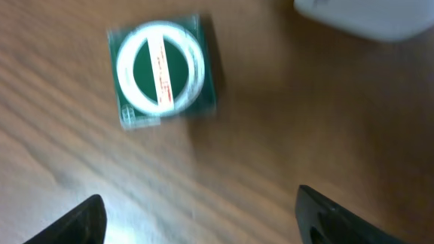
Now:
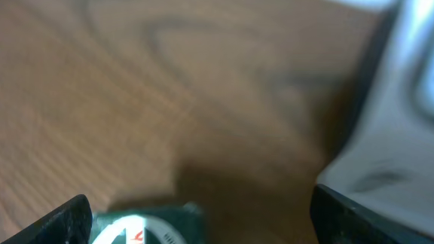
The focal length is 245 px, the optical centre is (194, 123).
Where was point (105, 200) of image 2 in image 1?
[117, 27]
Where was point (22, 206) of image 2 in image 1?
[43, 41]
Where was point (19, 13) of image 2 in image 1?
out of view
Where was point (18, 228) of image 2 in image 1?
[46, 58]
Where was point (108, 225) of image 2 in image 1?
[131, 30]
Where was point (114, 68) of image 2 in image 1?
out of view
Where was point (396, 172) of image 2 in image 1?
out of view
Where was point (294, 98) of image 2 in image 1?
out of view
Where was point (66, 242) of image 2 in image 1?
on the gripper
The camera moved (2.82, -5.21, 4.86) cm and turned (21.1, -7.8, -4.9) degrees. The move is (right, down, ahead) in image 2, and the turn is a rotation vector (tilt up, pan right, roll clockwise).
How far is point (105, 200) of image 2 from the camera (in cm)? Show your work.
Match in image 1: (117, 27)
Lens distortion: small
Without the rotation = (117, 27) rotated by (-21.1, 7.8, 4.9) degrees = (161, 119)
Disparity in y = 119 - 200 = -81 px
Pixels from centre = 119 - 123 = -4 px
Depth = (focal length × move down - pixels from centre × move ahead) / disparity = (245 × (-5.21) - (-4) × 4.86) / (-81) = (-1276.45 - (-19.44)) / (-81) = -1257.01 / (-81) = 15.5 cm
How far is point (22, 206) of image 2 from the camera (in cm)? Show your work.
Match in image 1: (43, 41)
Lens distortion: small
Without the rotation = (43, 41) rotated by (-21.1, 7.8, 4.9) degrees = (96, 127)
Disparity in y = 127 - 206 = -79 px
Pixels from centre = 127 - 123 = 4 px
Depth = (focal length × move down - pixels from centre × move ahead) / disparity = (245 × (-5.21) - 4 × 4.86) / (-79) = (-1276.45 - 19.44) / (-79) = -1295.89 / (-79) = 16.4 cm
